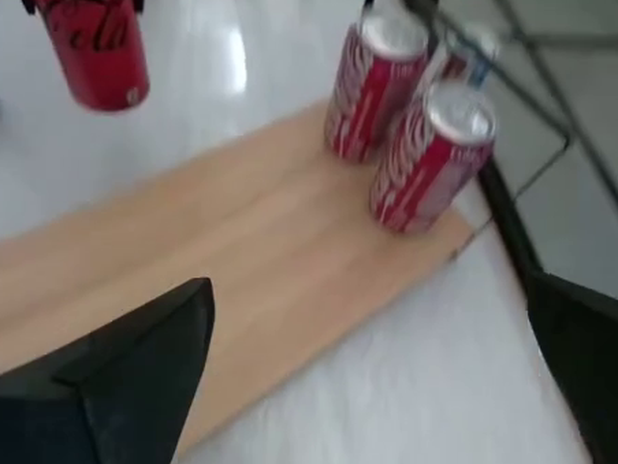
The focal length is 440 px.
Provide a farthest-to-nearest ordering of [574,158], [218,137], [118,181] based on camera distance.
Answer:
1. [574,158]
2. [218,137]
3. [118,181]

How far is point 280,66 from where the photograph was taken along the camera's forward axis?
53.1 centimetres

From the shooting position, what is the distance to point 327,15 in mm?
596

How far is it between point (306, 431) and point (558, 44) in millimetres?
2448

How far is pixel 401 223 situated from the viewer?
0.37 metres

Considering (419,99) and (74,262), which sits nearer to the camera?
(419,99)

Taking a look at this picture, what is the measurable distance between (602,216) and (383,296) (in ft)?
5.38

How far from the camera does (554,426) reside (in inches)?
14.69

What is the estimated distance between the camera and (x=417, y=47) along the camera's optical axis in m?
0.32

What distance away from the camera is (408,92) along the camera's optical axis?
332 mm

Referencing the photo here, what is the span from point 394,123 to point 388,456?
26.6 centimetres

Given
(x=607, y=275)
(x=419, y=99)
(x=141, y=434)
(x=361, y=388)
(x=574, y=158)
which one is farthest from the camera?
(x=574, y=158)

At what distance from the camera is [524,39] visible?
84.65 inches

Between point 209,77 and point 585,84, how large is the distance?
2.13 m

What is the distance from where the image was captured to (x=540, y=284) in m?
0.10

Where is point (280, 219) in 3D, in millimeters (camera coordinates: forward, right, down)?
(375, -23, -10)

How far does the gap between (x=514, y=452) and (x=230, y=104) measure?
433 millimetres

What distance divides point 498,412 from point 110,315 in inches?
12.69

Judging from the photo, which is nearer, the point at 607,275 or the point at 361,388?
the point at 361,388

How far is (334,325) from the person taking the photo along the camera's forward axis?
0.34m

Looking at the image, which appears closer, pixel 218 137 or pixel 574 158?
pixel 218 137

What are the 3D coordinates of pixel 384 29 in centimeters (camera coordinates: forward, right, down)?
(32.2, 5.6, -14.9)

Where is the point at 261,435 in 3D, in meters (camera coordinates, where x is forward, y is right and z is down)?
(0.336, -0.035, 0.154)
